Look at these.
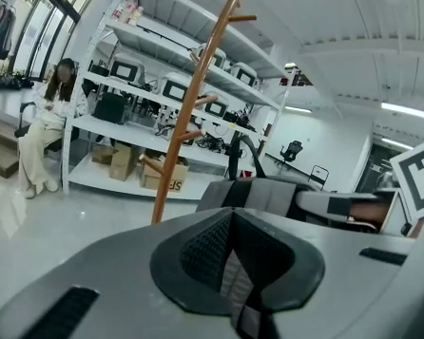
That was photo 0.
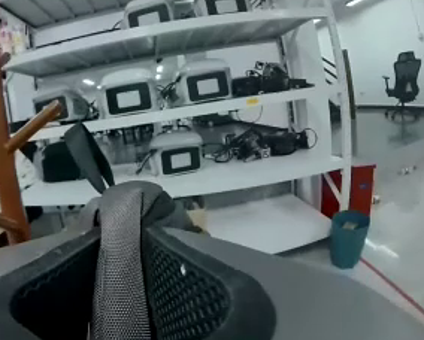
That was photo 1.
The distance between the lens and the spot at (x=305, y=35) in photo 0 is 138 cm.
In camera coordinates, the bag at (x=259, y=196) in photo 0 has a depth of 21 cm.
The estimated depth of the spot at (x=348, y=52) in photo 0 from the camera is 107 cm.
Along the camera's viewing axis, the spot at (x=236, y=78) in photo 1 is 134 cm out.
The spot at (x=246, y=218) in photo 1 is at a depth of 171 cm.
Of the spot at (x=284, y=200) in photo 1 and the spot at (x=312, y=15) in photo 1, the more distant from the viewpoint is the spot at (x=284, y=200) in photo 1.
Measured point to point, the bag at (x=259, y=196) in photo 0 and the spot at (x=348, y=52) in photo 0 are 266 cm apart.
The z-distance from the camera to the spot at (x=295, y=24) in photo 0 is 125 cm.
